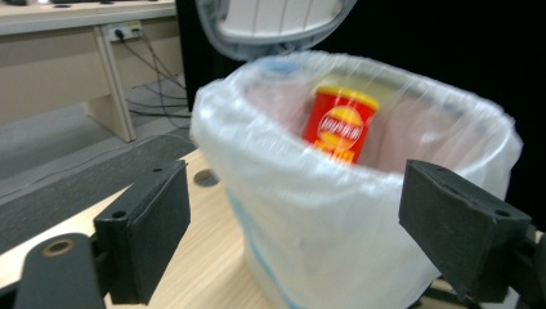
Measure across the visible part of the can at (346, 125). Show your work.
True span ≈ 6.2 cm
Edges: (312, 111), (366, 133)
Apparent span = √((366 − 312)² + (133 − 111)²) = 58 px
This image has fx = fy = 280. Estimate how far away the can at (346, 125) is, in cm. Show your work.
Depth = focal length × true span / apparent span = 280 × 6.2 / 58 = 29.9 cm
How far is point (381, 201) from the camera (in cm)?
15.6
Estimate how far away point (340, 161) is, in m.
0.283
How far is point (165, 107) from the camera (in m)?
2.031
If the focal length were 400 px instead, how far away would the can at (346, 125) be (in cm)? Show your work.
Depth = focal length × true span / apparent span = 400 × 6.2 / 58 = 42.8 cm
